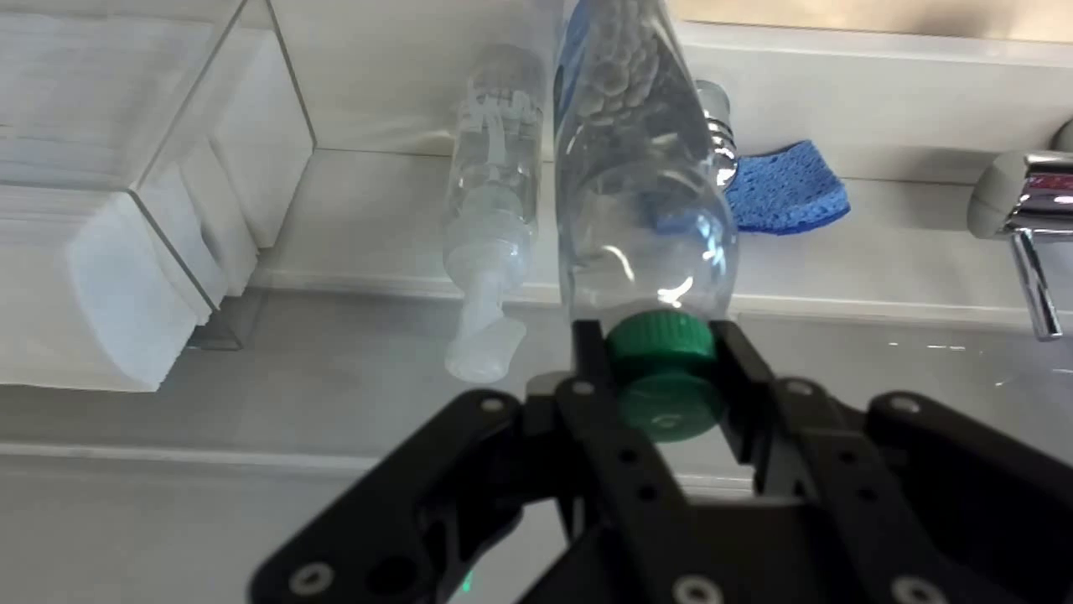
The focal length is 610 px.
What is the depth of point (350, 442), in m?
0.303
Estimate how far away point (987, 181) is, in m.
0.350
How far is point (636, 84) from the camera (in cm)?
20.0
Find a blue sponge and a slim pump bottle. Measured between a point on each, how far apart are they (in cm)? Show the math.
Blue sponge: at (787, 189), depth ≈ 36.5 cm
Slim pump bottle: at (495, 193), depth ≈ 30.4 cm
Difference in the image plane ≈ 17.0 cm
Depth difference = 36.5 − 30.4 = 6.1 cm
Straight-line distance = √(difference in the image plane² + depth difference²) = √(17.0² + 6.1²) = 18.1 cm
